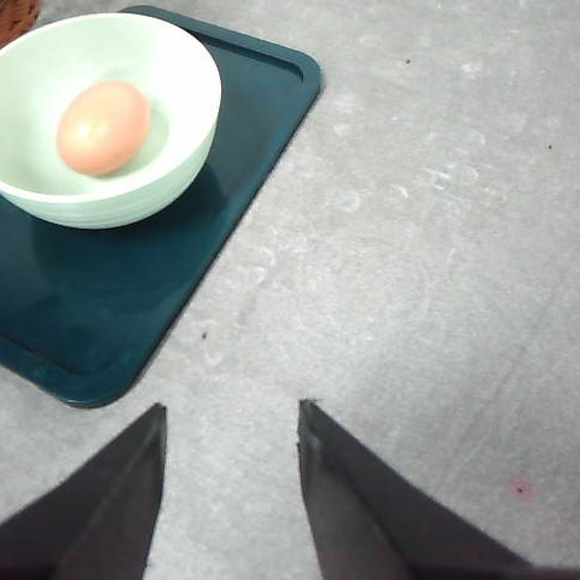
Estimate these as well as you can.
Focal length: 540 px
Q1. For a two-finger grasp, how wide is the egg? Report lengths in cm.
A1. 5.7 cm

